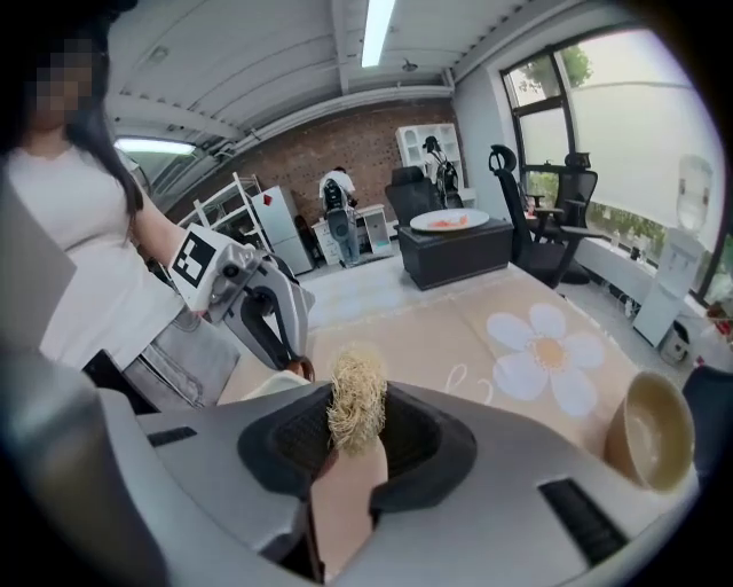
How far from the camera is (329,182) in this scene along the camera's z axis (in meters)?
2.255

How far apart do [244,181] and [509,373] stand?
11.602 feet

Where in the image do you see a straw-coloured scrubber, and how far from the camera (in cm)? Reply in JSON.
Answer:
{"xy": [357, 396], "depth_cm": 8.3}

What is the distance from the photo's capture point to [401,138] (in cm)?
215.1

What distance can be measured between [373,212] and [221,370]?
9.364 ft

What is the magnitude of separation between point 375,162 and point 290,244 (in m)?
2.055

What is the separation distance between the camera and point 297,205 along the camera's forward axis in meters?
2.851

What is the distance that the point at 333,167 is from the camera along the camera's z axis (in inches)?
101.27

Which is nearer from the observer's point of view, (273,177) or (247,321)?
(247,321)

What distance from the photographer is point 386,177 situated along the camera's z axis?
268.1 centimetres

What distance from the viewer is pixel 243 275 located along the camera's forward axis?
0.575 ft

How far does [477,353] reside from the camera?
0.616 ft

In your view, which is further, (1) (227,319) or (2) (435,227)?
(2) (435,227)

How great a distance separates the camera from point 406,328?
0.260m

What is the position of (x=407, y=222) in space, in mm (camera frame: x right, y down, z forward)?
(463, -752, 1656)

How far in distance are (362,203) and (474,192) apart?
2.019 m

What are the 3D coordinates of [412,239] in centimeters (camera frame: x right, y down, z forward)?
(9.3, -10.5, 30.1)

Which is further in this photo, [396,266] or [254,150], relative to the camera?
[254,150]
